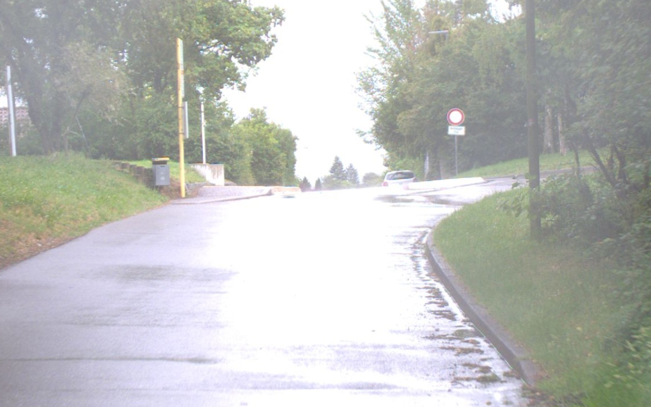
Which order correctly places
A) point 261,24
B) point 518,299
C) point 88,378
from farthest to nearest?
point 261,24 > point 518,299 > point 88,378

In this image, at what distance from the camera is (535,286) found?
1703 cm

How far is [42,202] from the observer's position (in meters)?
29.6

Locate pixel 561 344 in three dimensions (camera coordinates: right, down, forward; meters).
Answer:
(1.58, 0.94, 13.23)

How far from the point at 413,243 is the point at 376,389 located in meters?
14.1

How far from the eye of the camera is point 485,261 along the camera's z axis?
2031 centimetres

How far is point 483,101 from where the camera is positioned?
227ft

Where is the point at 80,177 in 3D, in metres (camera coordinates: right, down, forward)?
(-4.41, -0.47, 35.14)

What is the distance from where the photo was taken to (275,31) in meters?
61.9

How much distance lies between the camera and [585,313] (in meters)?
15.2

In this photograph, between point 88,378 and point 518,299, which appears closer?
point 88,378

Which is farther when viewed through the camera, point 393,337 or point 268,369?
point 393,337

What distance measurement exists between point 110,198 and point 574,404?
75.8 feet

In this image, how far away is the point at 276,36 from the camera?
62.3 meters

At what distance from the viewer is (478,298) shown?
693 inches

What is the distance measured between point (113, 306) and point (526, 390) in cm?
635

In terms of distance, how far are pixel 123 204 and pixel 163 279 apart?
45.0 ft

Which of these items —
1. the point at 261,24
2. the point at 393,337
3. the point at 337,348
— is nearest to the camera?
the point at 337,348

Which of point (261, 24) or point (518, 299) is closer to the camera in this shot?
point (518, 299)

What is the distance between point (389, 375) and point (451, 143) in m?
64.1

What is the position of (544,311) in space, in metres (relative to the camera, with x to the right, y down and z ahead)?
(1.71, 0.84, 15.38)

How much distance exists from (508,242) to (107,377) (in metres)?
10.5

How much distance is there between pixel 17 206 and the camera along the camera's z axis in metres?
27.8
